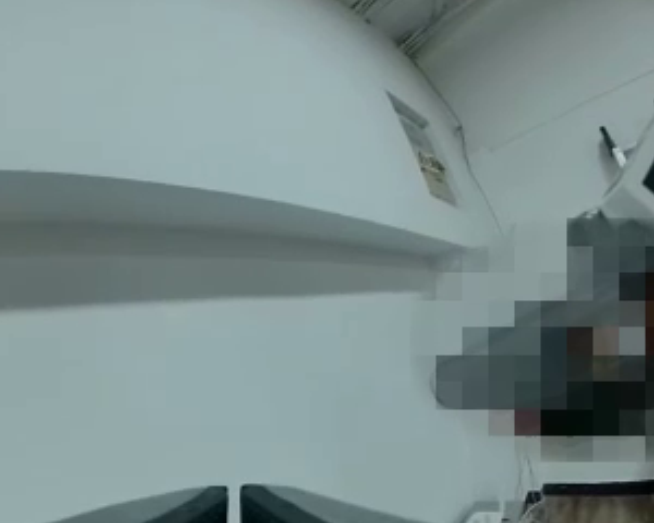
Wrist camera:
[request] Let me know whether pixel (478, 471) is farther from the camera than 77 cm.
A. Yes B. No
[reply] A. Yes
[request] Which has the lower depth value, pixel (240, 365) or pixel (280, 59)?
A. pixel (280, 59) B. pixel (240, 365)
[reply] B. pixel (240, 365)
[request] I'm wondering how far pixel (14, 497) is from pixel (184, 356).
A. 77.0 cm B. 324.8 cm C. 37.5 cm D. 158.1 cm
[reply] C. 37.5 cm
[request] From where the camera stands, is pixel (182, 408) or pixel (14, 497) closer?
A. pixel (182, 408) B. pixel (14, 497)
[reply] B. pixel (14, 497)
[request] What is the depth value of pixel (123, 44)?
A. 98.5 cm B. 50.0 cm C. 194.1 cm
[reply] B. 50.0 cm
